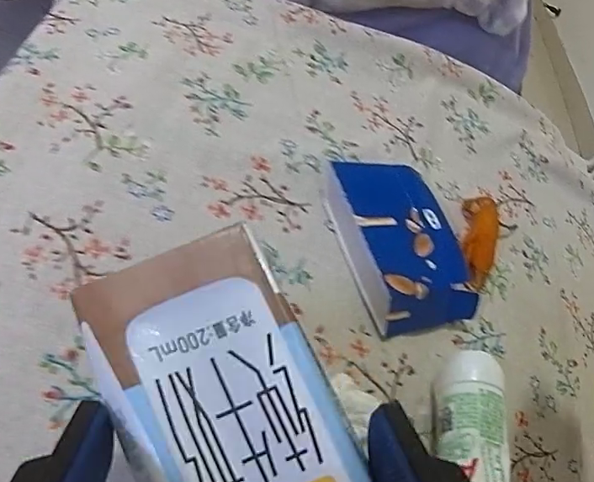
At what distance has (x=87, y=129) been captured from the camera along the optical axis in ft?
0.889

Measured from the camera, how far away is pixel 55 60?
298 millimetres

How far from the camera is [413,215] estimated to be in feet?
0.986

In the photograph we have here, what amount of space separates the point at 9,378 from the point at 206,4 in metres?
0.309

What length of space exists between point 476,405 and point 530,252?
0.174 m

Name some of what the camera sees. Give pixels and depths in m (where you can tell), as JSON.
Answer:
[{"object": "crumpled tissue", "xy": [356, 396]}, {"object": "small white-and-green bottle", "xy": [471, 419], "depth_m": 0.226}, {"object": "flowered table cloth", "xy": [126, 114], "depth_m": 0.284}, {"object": "orange scrap", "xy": [479, 230], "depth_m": 0.319}, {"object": "blue snack box", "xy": [400, 248], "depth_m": 0.279}]

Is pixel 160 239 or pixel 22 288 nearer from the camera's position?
pixel 22 288

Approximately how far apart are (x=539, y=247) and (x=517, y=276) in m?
0.046

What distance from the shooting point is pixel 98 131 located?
0.271 m

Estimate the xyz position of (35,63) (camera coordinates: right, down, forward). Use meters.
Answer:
(-0.164, -0.119, 0.290)

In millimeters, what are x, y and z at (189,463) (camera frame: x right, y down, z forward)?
(-22, 46, 99)

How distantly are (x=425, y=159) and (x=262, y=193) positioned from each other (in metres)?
0.141

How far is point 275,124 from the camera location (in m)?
0.326

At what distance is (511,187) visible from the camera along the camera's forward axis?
392 millimetres

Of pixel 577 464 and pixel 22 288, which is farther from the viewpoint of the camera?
pixel 577 464

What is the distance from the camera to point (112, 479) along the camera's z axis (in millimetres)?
176

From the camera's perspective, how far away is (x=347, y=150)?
1.102ft

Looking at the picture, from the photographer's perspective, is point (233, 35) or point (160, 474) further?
point (233, 35)
